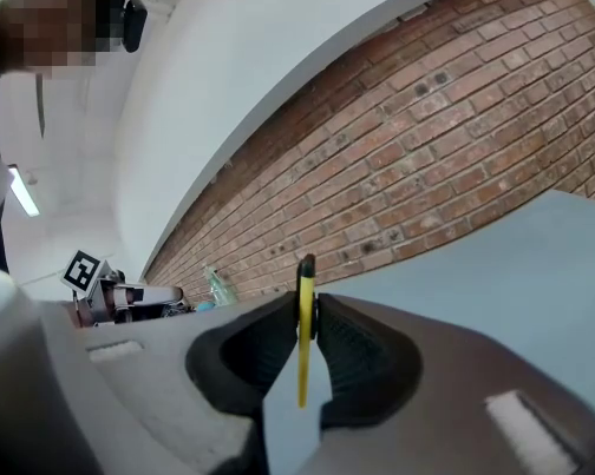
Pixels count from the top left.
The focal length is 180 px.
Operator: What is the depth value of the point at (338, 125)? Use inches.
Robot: 19 in.
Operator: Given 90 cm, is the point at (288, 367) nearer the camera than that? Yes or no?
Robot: Yes.
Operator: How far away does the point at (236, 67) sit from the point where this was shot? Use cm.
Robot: 44 cm.
